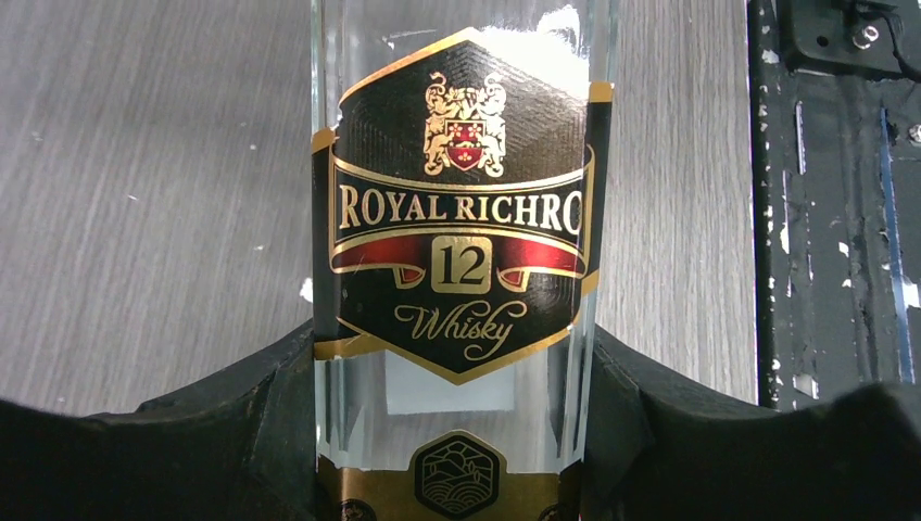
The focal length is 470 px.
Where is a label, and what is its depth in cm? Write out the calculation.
Position in the image: (462, 156)
Edge pixels: (441, 375), (470, 29)
Apparent size = sqrt((470 - 441)**2 + (375 - 29)**2) = 347 px
Actual size ~ 6.7 cm
Distance = focal length * actual size / apparent size = 470 * 6.7 / 347 = 9.1 cm
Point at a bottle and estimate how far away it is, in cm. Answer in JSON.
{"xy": [462, 89], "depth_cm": 8.8}
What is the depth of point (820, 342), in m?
0.203
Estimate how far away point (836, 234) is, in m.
0.216
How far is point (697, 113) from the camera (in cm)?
22.4
